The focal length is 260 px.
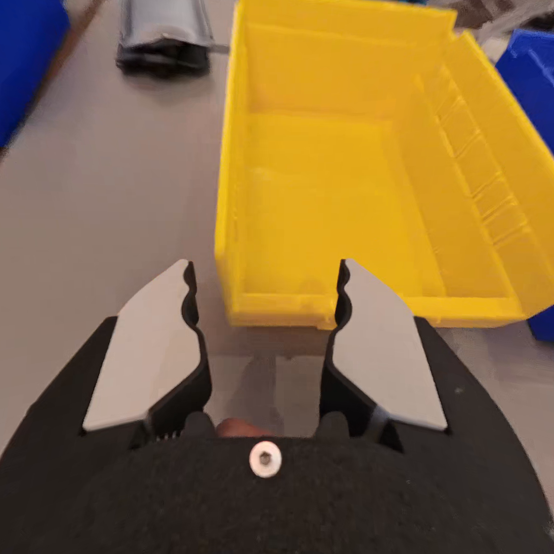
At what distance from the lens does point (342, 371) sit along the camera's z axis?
0.070 meters

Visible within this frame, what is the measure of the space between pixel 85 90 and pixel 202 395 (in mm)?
405

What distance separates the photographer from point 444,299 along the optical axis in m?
0.179

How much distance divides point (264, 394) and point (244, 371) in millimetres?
22

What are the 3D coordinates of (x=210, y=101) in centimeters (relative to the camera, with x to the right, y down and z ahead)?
(-8.3, -21.7, 32.2)

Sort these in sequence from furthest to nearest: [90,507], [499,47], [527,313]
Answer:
[499,47] → [527,313] → [90,507]

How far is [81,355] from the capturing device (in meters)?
0.072

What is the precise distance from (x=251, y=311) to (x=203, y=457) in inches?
4.46

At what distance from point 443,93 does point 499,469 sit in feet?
1.059

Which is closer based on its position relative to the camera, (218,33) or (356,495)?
(356,495)

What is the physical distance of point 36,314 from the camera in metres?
0.192

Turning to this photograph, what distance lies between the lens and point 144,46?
12.19 inches

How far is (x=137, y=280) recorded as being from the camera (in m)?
0.213

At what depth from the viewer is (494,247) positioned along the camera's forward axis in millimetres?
200

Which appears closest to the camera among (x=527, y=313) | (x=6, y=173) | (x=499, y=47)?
(x=527, y=313)

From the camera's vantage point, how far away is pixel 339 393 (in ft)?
0.230

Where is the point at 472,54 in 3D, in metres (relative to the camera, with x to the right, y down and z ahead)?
(0.171, -0.194, 0.234)

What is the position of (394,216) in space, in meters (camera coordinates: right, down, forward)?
(0.121, -0.062, 0.273)

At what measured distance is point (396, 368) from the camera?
71mm

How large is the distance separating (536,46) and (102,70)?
18.84 inches

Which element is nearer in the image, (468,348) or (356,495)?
(356,495)

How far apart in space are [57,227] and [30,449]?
23.8cm
